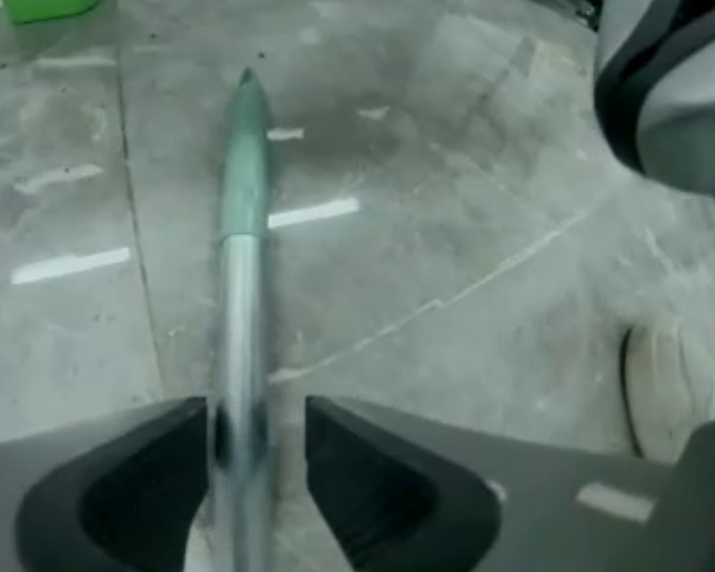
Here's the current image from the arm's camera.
Which is nearer to the camera, would you say: the surface at x=112, y=99 or the surface at x=468, y=197?
surface at x=112, y=99
Tell me the distance from the viewpoint to the surface at x=353, y=112. (in cm) Just the number.
19
Out of the surface at x=105, y=109 and the surface at x=327, y=84, which one is the farther away?
surface at x=327, y=84
So how far away from us is the surface at x=421, y=167 in this picture, in cm? Just the number.
19
Does the surface at x=314, y=269 lie beyond 8 cm of the camera? Return a boolean.
true
Kindly provide the distance between the surface at x=327, y=84 and the surface at x=314, y=269. (in cm) Just the number.
13
